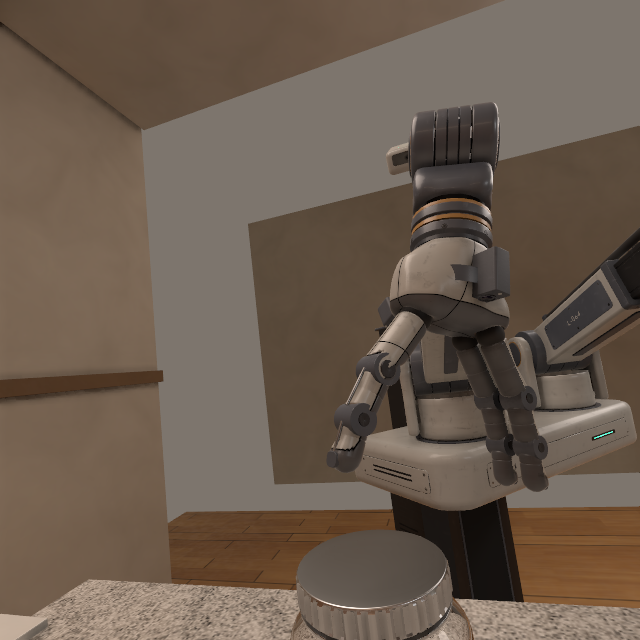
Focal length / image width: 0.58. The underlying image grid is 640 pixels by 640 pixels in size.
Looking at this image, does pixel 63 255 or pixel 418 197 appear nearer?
pixel 418 197

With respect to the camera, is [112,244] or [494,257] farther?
[112,244]

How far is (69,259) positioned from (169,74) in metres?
1.17

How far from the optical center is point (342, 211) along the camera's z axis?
426.5 centimetres

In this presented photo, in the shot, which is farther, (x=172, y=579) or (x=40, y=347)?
(x=172, y=579)

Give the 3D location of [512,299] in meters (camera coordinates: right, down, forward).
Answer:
(1.861, -0.198, 3.671)

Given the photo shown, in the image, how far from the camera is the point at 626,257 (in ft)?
1.99

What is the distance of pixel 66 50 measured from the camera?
190.8 cm

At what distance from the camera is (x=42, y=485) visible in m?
1.61

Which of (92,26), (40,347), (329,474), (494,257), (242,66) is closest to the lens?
(494,257)

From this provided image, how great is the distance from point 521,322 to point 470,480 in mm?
3496

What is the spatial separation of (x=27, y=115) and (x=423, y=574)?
242.4 cm

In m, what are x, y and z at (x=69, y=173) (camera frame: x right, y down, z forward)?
(-1.304, -0.762, 1.976)

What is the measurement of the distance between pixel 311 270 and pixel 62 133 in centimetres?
268.3

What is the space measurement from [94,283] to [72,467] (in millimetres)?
916

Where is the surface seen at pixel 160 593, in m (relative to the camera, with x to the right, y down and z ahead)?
(-0.215, 0.368, 0.511)

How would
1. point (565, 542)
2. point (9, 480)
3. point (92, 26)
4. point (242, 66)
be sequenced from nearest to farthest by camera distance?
1. point (9, 480)
2. point (92, 26)
3. point (242, 66)
4. point (565, 542)

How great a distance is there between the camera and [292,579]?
88.63 inches

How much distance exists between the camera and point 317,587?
19.8 centimetres

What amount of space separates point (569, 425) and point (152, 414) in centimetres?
217.2

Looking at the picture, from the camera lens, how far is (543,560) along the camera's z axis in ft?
6.99

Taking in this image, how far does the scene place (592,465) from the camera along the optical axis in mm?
3365

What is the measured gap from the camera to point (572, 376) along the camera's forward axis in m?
0.82
